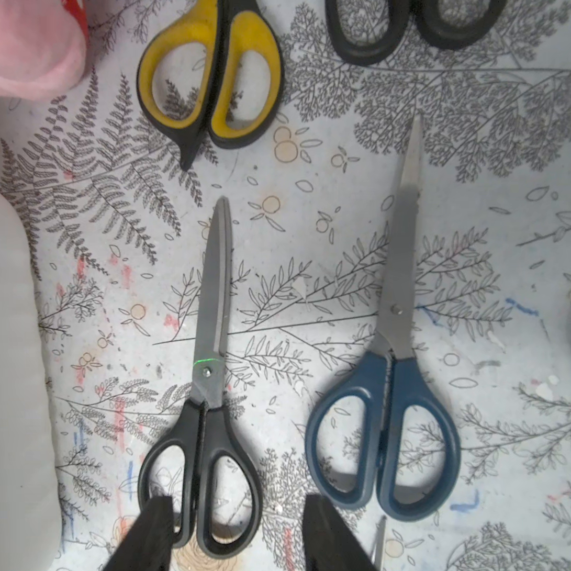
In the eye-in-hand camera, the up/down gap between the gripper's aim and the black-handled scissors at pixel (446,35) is 12 cm up.
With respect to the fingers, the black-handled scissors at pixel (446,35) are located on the right.
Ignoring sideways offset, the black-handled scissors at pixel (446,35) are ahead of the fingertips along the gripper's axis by 12 cm.
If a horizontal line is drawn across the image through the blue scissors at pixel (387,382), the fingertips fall below it.
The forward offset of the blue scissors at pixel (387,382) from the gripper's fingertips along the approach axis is 7 cm.
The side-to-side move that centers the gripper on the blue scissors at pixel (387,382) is 7 cm right.
